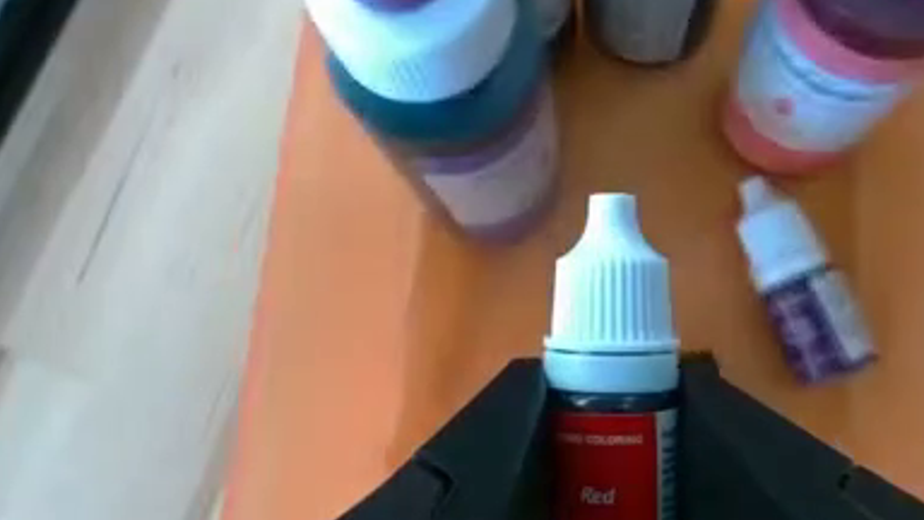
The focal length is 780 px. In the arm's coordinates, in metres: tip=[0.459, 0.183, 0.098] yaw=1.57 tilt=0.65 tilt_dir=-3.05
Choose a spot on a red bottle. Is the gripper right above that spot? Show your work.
Red bottle: pixel (605, 458)
Going straight down, the gripper lands at: (624, 404)
Offset right in the image ≈ -0.002 m
Offset up in the image ≈ -0.009 m
Image right, in the arm's axes = (cos(yaw), sin(yaw)) = (cos(1.57), sin(1.57)) = (0.001, 1.000)
Image up, in the arm's axes = (-sin(yaw), cos(yaw)) = (-1.000, 0.001)
Move = offset right × image right + offset up × image up = -0.002 × (0.001, 1.000) + (-0.009) × (-1.000, 0.001) = (0.009, -0.002) m
Target = tip + move = (0.459, 0.183) + (0.009, -0.002) = (0.468, 0.181) m
Distance to move = √(0.009² + (-0.002)²) = 0.009 m
Lined up (within 0.02 m)? 0.009 < 0.02, so yes
